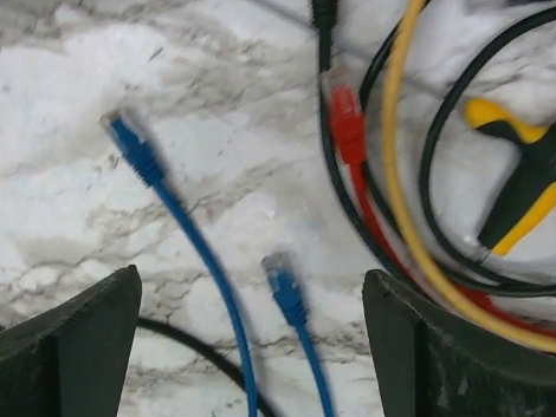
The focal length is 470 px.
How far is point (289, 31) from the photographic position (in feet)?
0.707

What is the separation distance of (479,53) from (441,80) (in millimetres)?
20

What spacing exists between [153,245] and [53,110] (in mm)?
94

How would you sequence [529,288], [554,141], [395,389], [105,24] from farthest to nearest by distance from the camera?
[105,24] → [529,288] → [554,141] → [395,389]

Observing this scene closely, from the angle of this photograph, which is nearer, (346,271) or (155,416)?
(346,271)

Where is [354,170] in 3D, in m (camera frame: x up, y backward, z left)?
(0.017, -0.212, -0.034)

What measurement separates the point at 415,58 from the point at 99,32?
0.515ft

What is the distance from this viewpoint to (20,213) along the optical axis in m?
0.287

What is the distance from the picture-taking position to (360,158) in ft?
0.677

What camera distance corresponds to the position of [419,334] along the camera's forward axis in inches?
3.68

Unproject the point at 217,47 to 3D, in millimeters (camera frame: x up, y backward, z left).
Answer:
(78, -225, 30)

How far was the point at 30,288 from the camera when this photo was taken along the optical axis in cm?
30.5

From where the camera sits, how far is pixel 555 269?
0.221 meters

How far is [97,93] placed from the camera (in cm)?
24.8

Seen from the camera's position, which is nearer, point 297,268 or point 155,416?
point 297,268

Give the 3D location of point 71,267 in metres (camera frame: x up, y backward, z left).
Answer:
(-0.038, -0.291, 0.132)

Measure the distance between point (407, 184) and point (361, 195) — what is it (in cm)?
2.5

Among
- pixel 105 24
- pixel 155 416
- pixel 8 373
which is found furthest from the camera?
pixel 155 416

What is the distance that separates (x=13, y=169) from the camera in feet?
0.909

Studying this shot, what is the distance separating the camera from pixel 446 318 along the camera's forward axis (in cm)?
10.0

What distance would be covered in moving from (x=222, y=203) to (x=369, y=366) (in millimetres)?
124

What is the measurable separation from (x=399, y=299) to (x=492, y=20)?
0.143 m

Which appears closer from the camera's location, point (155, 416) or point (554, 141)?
point (554, 141)
